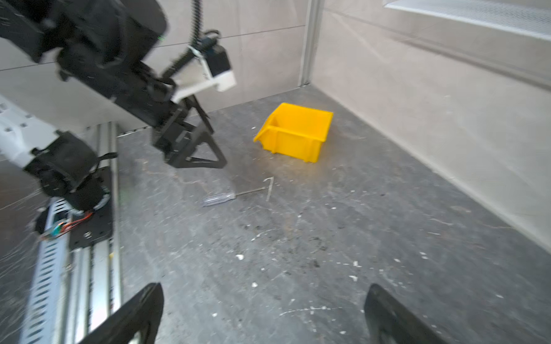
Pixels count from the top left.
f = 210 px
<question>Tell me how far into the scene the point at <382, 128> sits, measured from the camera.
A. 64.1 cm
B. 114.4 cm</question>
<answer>A</answer>
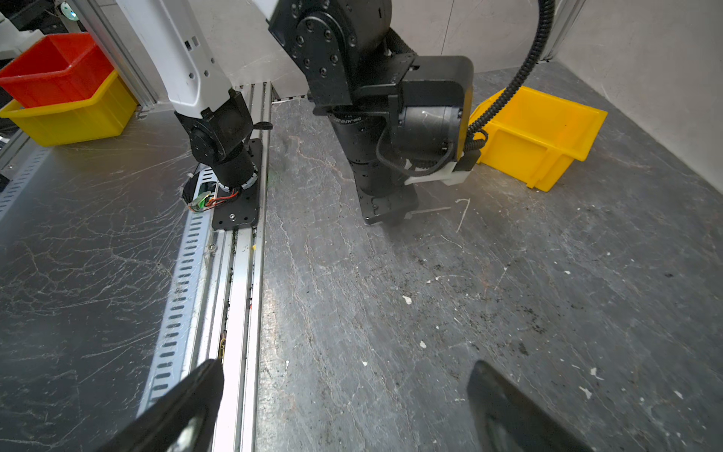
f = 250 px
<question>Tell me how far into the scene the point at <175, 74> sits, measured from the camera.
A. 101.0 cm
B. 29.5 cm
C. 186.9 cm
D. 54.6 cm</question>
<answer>B</answer>
